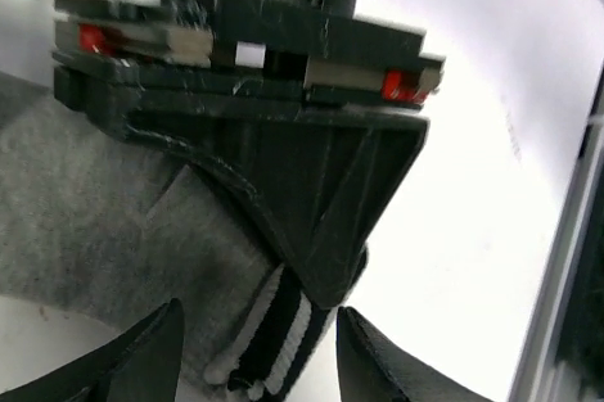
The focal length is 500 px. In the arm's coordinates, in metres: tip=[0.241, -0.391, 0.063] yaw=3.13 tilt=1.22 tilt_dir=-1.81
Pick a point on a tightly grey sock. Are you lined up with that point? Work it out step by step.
Tightly grey sock: at (1, 195)
Spot straight below the gripper: (196, 332)
Gap right in the image ≈ -0.070 m
Gap up in the image ≈ 0.040 m
Image right, in the arm's axes = (cos(yaw), sin(yaw)) = (cos(3.13), sin(3.13)) = (-1.000, 0.012)
Image up, in the arm's axes = (-sin(yaw), cos(yaw)) = (-0.012, -1.000)
Move = gap right · image right + gap up · image up = -0.070 · (-1.000, 0.012) + 0.040 · (-0.012, -1.000) = (0.070, -0.041) m
Goal = tip + move = (0.241, -0.391) + (0.070, -0.041) = (0.311, -0.432) m
Distance to move = √(0.070² + (-0.041)²) = 0.081 m
Lined up (within 0.02 m)? 0.081 ≥ 0.02, so no
